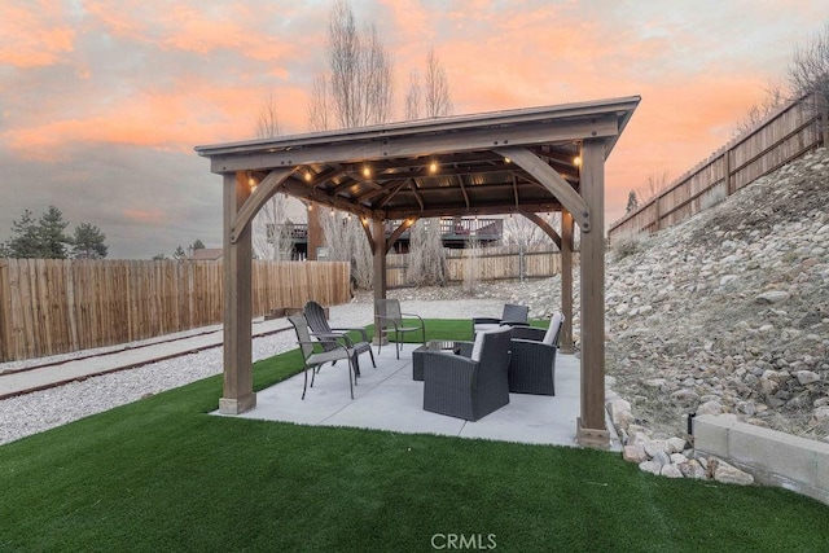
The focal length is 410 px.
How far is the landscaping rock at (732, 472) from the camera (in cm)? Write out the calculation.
Edges: (714, 467), (754, 482)
True span: about 26.0 cm
Apparent span = sqrt((754 - 714)^2 + (482 - 467)^2) = 43 px
Depth = focal length * true span / apparent span = 410 * 26.0 / 43 = 247.9 cm
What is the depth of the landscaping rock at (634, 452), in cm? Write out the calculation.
Edges: (622, 453), (646, 453)
True span: about 16.5 cm
Apparent span = 646 - 622 = 24 px
Depth = focal length * true span / apparent span = 410 * 16.5 / 24 = 281.9 cm
